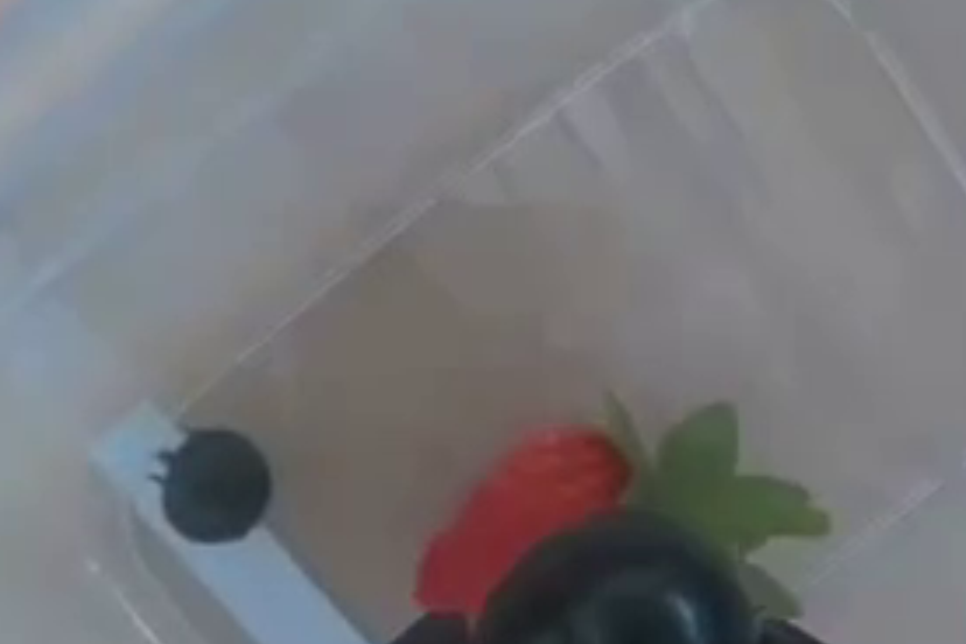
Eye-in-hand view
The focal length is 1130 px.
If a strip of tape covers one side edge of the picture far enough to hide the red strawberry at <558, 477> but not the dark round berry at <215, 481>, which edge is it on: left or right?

right

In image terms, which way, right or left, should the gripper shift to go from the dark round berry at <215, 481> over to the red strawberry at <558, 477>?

right

